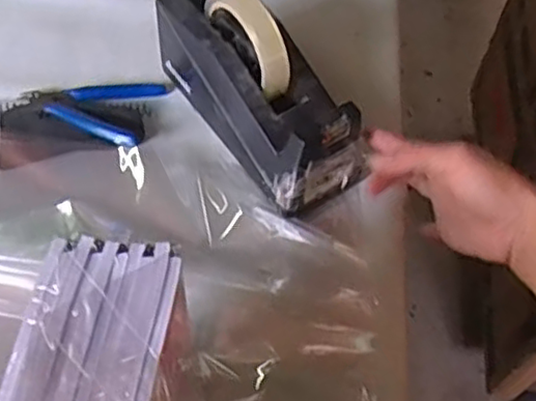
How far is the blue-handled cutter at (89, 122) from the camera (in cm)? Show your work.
Edge pixels: (28, 98), (169, 93)
True span across the view ~ 12.4 cm
Apparent span = sqrt((169 - 28)**2 + (98 - 93)**2) = 141 px
Focal length ~ 680 px
Distance from the camera = focal length * true span / apparent span = 680 * 12.4 / 141 = 59.8 cm
